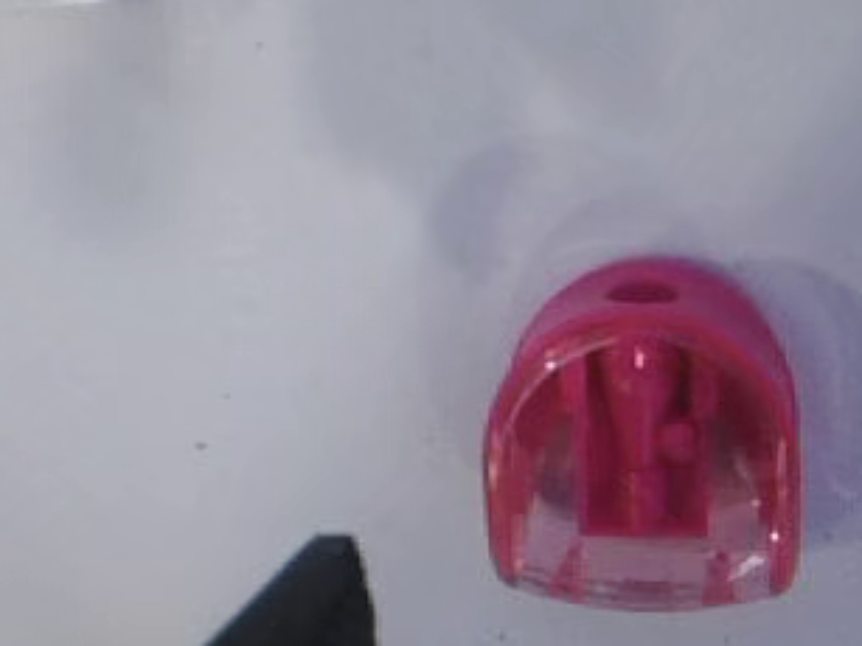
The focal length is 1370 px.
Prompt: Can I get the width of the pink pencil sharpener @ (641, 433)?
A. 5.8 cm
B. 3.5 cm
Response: B

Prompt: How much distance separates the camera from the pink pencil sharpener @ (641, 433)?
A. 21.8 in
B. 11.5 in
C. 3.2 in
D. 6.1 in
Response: D

